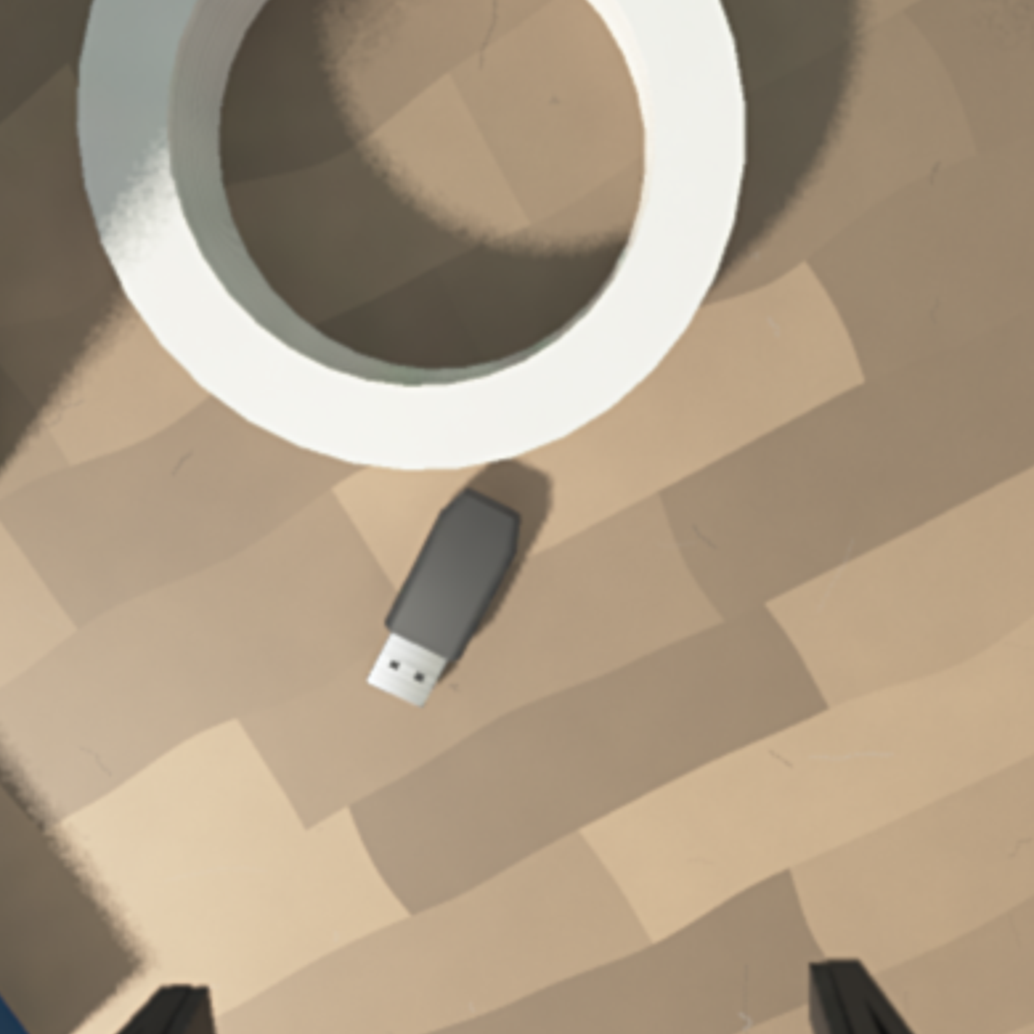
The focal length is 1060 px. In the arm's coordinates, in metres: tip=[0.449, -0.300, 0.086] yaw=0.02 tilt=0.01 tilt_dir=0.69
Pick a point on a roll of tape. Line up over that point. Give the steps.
Roll of tape: pixel (189, 49)
Going straight down, the gripper lands at: (548, 583)
Error right in the image: about -0.050 m
Error up in the image: about 0.097 m
Image right, in the arm's axes = (cos(yaw), sin(yaw)) = (cos(0.02), sin(0.02)) = (1.000, 0.020)
Image up, in the arm's axes = (-sin(yaw), cos(yaw)) = (-0.020, 1.000)
Move = error right * image right + error up * image up = -0.050 * (1.000, 0.020) + 0.097 * (-0.020, 1.000) = (-0.052, 0.096) m
New position = tip + move = (0.449, -0.300) + (-0.052, 0.096) = (0.397, -0.204) m
Length of the move = sqrt((-0.052)^2 + 0.096^2) = 0.109 m
Lined up already (within 0.02 m)? 0.109 >= 0.02, so no
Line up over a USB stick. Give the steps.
USB stick: pixel (446, 595)
Going straight down, the gripper lands at: (548, 583)
Error right in the image: about -0.019 m
Error up in the image: about 0.001 m
Image right, in the arm's axes = (cos(yaw), sin(yaw)) = (cos(0.02), sin(0.02)) = (1.000, 0.020)
Image up, in the arm's axes = (-sin(yaw), cos(yaw)) = (-0.020, 1.000)
Move = error right * image right + error up * image up = -0.019 * (1.000, 0.020) + 0.001 * (-0.020, 1.000) = (-0.019, 0.001) m
New position = tip + move = (0.449, -0.300) + (-0.019, 0.001) = (0.430, -0.299) m
Length of the move = sqrt((-0.019)^2 + 0.001^2) = 0.019 m
Lined up already (within 0.02 m)? 0.019 < 0.02, so yes
